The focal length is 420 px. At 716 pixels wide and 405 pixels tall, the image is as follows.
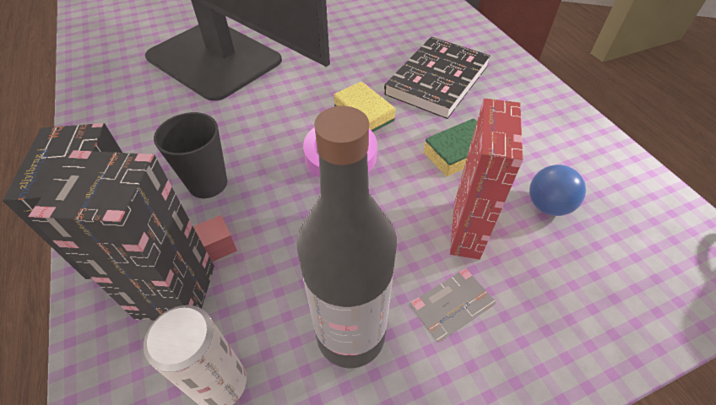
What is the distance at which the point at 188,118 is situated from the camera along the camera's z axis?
1.815 ft

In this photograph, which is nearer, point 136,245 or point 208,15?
point 136,245

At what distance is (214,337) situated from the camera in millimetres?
338

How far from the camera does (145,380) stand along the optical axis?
0.44 m

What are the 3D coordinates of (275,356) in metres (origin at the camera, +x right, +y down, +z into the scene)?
(-0.088, 0.164, 0.451)

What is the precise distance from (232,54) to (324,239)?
2.040 feet

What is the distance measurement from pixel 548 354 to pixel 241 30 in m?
0.78

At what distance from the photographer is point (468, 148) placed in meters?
0.60

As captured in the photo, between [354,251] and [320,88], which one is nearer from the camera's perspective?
[354,251]

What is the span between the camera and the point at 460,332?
1.531 ft

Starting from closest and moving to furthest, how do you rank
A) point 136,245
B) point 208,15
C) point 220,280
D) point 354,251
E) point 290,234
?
point 354,251 → point 136,245 → point 220,280 → point 290,234 → point 208,15

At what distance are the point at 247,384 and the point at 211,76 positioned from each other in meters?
0.53

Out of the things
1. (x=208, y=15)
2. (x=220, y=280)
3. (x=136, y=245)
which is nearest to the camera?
(x=136, y=245)

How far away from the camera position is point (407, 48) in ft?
2.67

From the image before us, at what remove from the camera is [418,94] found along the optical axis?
69.1 cm

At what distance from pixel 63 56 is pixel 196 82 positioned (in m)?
0.29

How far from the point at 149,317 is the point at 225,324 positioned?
8.4cm

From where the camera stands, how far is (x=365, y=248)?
0.29 m

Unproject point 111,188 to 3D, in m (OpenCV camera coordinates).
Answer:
(-0.199, -0.011, 0.341)

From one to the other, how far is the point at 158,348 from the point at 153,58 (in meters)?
0.63

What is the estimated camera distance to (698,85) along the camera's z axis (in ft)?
7.12

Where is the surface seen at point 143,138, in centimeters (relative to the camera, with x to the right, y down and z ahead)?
(-33.5, -9.9, 66.1)
